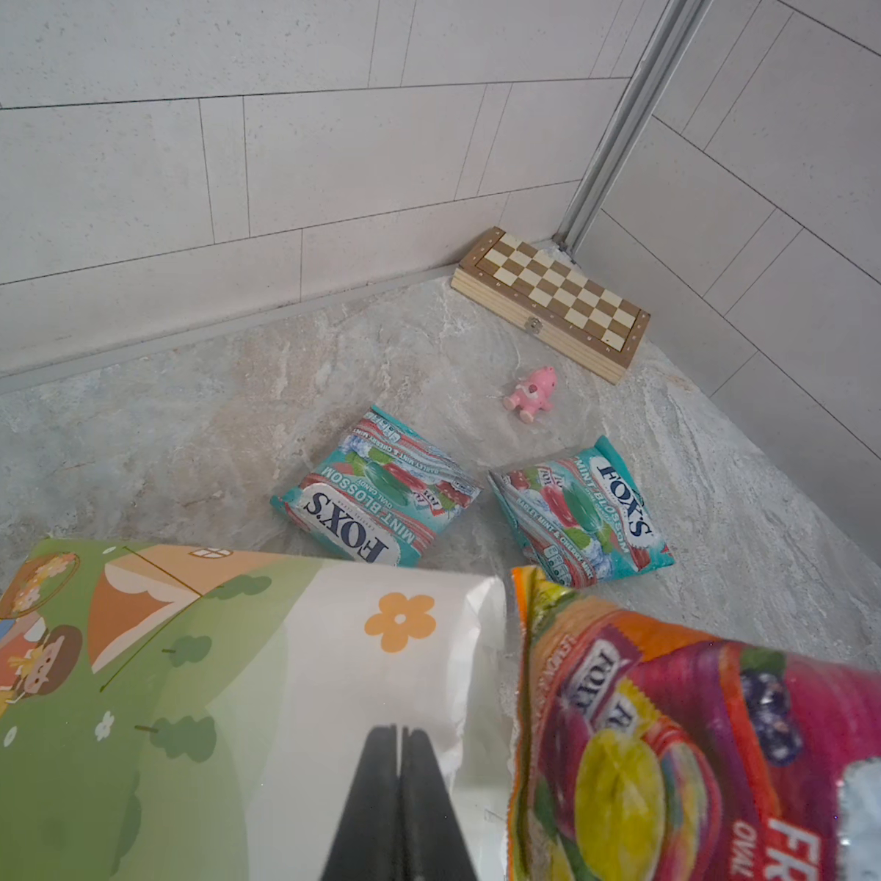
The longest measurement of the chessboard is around 24 cm.
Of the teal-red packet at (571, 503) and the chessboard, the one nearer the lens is the teal-red packet.
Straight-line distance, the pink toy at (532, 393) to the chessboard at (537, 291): 16 cm.
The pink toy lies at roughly 55 cm from the camera.
